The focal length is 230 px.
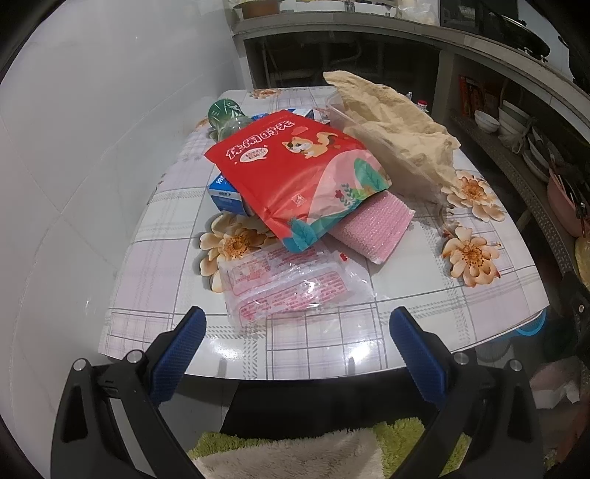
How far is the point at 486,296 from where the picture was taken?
0.170 metres

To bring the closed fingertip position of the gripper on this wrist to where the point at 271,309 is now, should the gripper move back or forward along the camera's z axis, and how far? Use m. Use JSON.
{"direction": "forward", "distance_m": 0.044}

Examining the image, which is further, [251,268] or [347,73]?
[347,73]

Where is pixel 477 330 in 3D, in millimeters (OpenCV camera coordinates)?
(174, 78, 154)

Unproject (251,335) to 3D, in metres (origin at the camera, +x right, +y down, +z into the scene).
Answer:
(-0.037, 0.075, 0.182)

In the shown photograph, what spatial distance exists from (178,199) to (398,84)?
1496 millimetres

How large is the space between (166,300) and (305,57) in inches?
60.24

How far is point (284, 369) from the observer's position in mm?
163

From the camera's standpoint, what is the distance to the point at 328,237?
23.2cm

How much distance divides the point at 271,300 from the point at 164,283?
0.432 feet

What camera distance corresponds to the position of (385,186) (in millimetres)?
209

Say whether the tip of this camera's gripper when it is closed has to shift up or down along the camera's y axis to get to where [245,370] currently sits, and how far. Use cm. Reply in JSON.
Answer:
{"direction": "down", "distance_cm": 6.6}

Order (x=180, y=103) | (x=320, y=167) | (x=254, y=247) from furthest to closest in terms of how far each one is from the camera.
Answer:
(x=180, y=103)
(x=254, y=247)
(x=320, y=167)

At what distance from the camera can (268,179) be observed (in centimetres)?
20.0

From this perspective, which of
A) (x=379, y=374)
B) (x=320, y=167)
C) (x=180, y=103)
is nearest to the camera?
(x=379, y=374)

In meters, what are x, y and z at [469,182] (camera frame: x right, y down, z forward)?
(0.271, -0.102, 0.263)

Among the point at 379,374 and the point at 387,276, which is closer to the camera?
the point at 379,374

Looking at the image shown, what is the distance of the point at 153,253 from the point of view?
0.798ft

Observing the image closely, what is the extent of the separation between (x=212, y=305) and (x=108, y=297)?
6.84 inches

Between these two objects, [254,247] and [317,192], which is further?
[254,247]

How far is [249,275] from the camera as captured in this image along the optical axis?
192 mm

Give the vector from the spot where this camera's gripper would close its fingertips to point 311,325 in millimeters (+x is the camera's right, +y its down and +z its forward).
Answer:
(14, 30, 52)

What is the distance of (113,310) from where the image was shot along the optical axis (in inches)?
7.84

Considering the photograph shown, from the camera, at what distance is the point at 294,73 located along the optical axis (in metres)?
1.178

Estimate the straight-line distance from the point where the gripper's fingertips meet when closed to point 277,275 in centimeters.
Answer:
6.0

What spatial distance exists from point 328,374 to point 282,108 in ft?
1.753

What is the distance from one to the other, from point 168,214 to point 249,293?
0.622ft
